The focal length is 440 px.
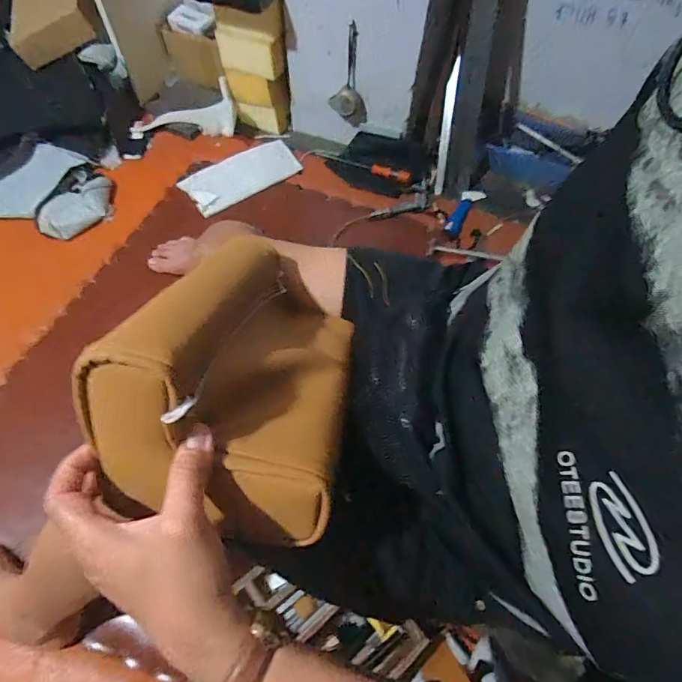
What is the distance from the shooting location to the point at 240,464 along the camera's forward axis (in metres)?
0.301

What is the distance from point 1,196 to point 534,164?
1.308 metres

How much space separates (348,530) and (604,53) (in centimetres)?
122.2

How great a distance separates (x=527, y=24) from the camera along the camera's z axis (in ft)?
3.409

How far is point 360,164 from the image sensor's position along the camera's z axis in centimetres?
113.8

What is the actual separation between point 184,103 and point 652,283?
1.355 m

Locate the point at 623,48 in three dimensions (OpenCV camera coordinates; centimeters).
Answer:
(65.4, -67.7, 101.4)

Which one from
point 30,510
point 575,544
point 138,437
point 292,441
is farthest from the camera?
point 30,510

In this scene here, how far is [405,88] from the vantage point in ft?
3.459

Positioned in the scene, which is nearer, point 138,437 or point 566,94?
point 138,437

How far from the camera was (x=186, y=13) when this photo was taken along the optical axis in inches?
45.45

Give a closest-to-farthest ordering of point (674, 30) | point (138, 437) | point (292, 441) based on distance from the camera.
point (138, 437) < point (292, 441) < point (674, 30)

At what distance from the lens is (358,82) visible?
106.2cm

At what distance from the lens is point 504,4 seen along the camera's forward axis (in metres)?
1.025

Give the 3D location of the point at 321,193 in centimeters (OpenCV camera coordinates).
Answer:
(-4.8, -37.3, 111.0)

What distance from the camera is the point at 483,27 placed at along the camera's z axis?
103.2 cm

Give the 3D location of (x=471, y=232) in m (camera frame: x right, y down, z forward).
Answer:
(0.310, -0.259, 1.047)

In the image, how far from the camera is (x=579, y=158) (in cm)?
114.6

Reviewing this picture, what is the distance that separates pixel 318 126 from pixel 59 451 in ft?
3.179

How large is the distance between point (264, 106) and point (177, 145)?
0.249m

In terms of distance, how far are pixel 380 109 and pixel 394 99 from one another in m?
0.041

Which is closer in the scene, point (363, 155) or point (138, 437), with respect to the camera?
point (138, 437)
